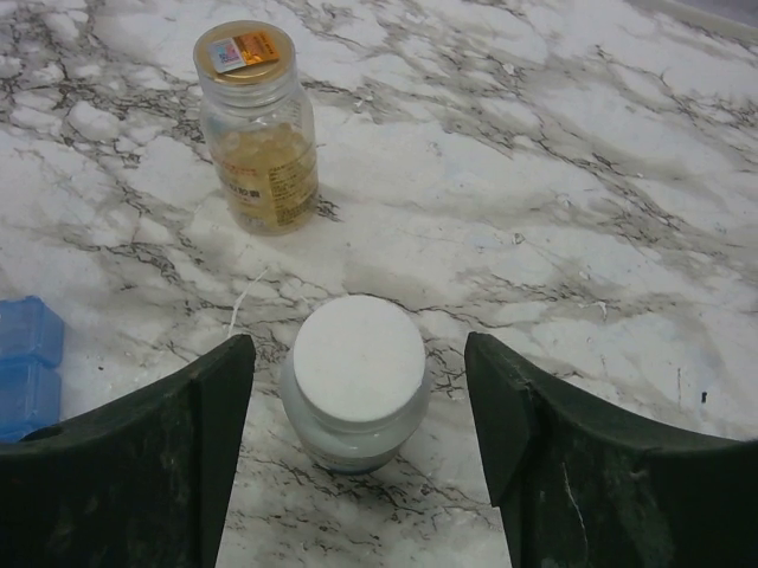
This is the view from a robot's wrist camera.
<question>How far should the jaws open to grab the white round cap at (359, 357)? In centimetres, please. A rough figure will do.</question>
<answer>Approx. 4 cm</answer>
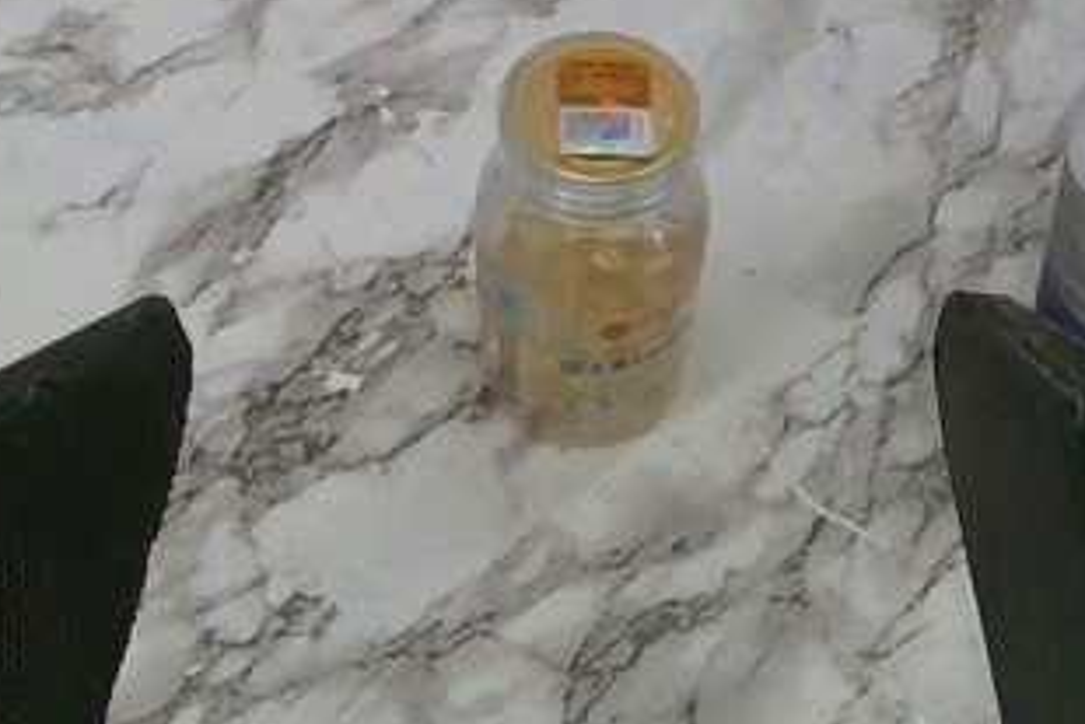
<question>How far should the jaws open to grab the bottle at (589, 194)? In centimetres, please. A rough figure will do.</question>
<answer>Approx. 5 cm</answer>
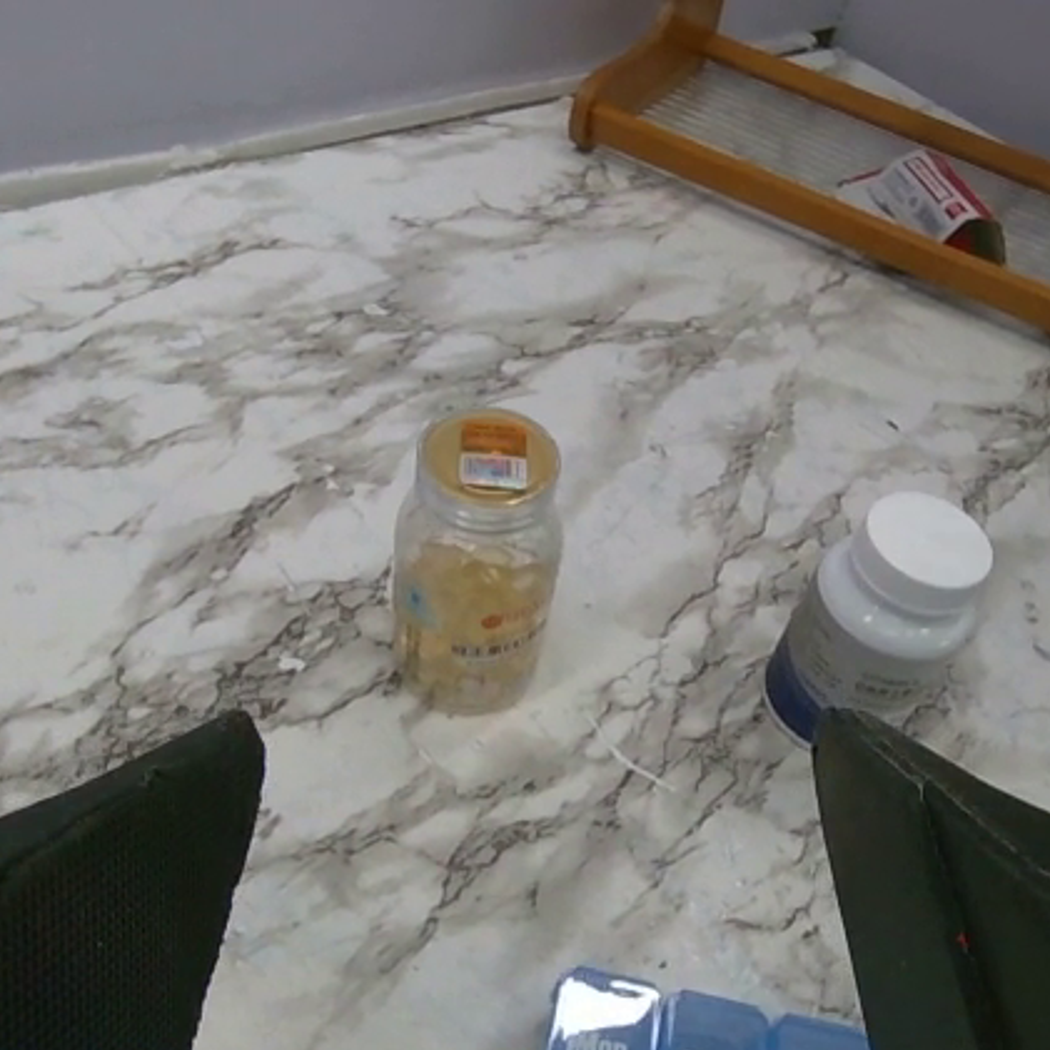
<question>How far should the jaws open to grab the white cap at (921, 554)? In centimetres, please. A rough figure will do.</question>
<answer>Approx. 4 cm</answer>
